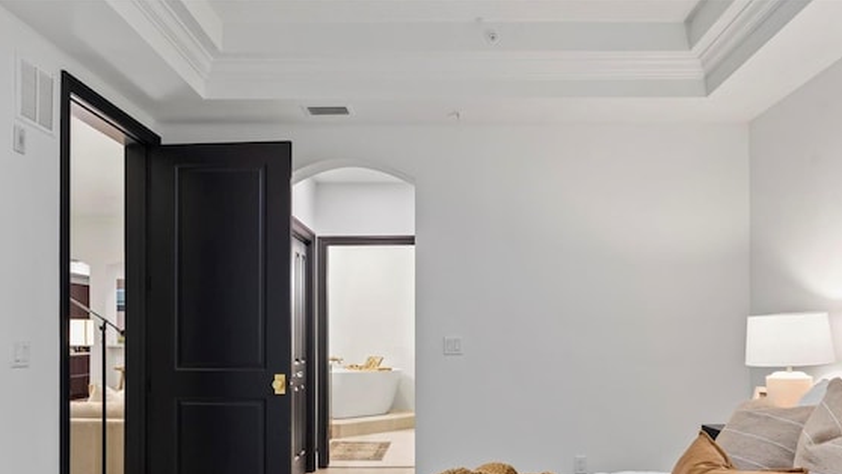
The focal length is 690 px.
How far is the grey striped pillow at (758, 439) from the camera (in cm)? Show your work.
Opposite edges: (716, 442), (813, 407)
True size ~ 31.7 cm
Size in the image = sqrt((813 - 716)**2 + (442 - 407)**2) = 103 px
Distance from the camera = focal length * true size / size in the image = 690 * 31.7 / 103 = 212.4 cm
